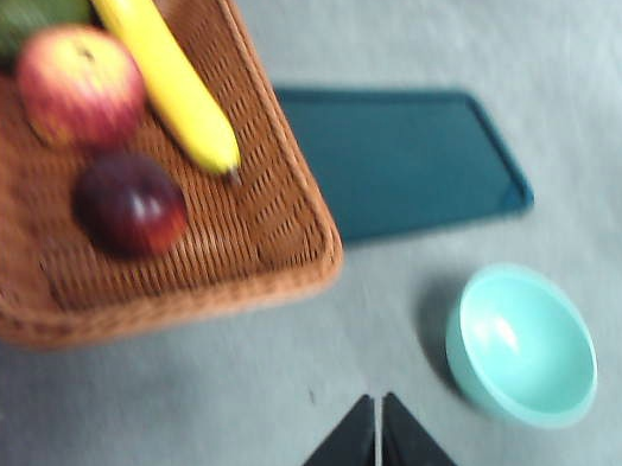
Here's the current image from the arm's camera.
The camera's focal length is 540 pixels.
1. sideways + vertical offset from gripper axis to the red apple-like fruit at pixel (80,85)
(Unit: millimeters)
170 mm left, then 67 mm up
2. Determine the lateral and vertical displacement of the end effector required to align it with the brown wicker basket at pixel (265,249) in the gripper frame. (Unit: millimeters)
81 mm left, then 41 mm down
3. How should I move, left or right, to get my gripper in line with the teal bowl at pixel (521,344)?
right
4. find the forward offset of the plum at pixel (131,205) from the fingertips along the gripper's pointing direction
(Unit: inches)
7.3 in
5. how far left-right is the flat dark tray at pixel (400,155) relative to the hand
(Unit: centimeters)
1.9 cm right
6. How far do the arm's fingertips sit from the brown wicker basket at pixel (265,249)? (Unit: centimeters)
27.3 cm
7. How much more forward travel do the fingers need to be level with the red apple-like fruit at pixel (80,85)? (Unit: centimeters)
22.0 cm
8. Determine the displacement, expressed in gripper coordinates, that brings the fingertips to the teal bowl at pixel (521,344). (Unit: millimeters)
122 mm right, then 143 mm down, then 311 mm forward
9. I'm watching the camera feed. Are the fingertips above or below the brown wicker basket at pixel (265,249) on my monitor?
below
